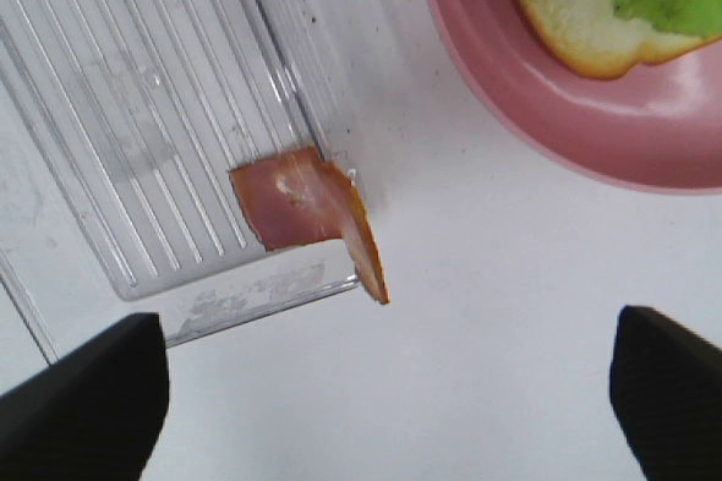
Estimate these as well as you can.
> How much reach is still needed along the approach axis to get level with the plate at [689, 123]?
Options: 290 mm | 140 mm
140 mm
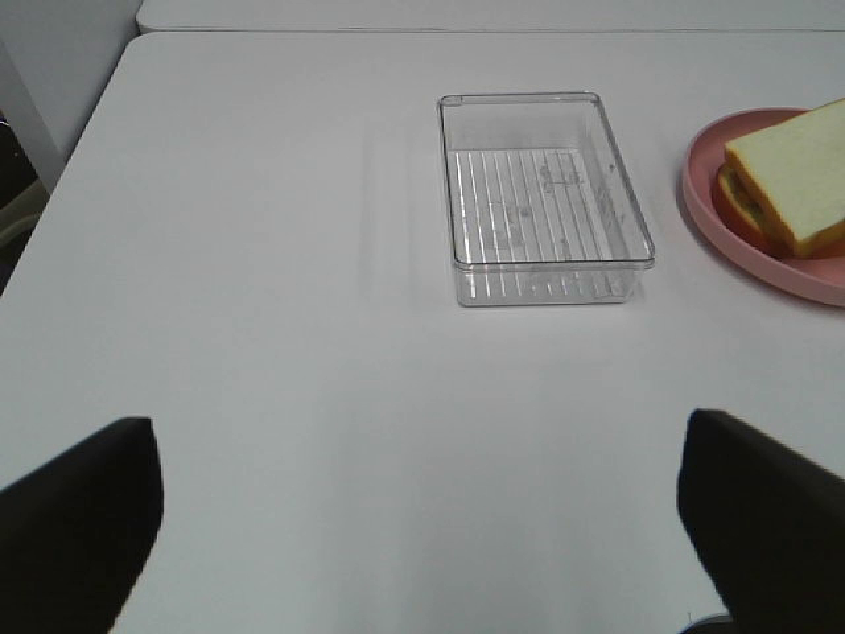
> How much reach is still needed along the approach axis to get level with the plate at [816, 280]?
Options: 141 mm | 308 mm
308 mm
